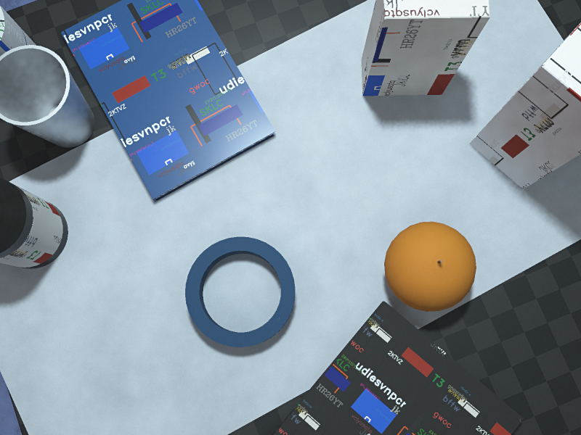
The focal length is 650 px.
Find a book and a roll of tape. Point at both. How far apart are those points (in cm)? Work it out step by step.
Book: at (168, 89), depth: about 64.8 cm
Roll of tape: at (204, 270), depth: about 60.5 cm
Gap across the image: about 18.2 cm
Depth gap = 64.8 - 60.5 = 4.3 cm
Total distance = sqrt(gap across the image^2 + depth gap^2) = sqrt(18.2^2 + 4.3^2) = 18.7 cm
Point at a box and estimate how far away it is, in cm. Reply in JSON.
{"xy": [419, 44], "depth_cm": 54.0}
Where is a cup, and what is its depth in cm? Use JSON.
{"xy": [41, 94], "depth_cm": 62.7}
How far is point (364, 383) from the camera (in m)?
0.596
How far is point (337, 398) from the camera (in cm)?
59.4
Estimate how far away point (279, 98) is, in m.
0.659
